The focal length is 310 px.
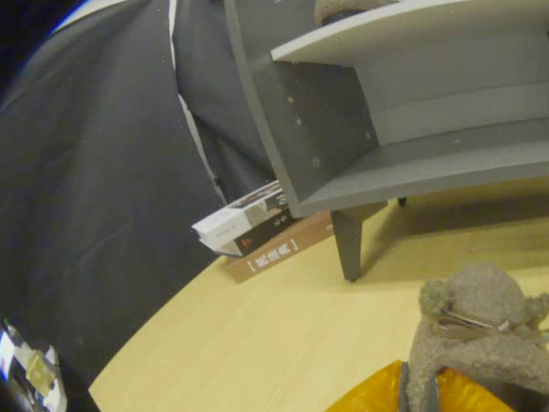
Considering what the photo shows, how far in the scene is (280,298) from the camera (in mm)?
384

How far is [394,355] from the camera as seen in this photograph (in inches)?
7.86

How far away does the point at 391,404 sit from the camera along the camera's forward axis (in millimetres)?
83

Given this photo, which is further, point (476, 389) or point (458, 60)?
point (458, 60)

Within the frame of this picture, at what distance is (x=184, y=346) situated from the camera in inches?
14.72

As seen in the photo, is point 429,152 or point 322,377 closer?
point 322,377

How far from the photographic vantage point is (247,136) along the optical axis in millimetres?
924

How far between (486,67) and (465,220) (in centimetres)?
29.3

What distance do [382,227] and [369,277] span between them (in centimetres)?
15.7

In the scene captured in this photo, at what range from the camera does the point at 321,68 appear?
1.314 ft

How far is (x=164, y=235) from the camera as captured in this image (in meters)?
0.957

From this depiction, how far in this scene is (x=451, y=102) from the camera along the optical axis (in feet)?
1.364

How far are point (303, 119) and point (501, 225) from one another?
291 mm

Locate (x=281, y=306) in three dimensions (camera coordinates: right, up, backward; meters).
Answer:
(0.002, -0.139, -0.365)

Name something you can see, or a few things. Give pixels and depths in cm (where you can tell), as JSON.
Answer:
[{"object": "pale wooden floor", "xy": [252, 343], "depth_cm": 31.1}, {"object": "teddy bear", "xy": [488, 330]}]

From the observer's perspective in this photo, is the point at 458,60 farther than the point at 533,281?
Yes

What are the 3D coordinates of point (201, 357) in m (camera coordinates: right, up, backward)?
(-0.108, -0.194, -0.329)

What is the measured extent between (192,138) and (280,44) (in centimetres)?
76.4
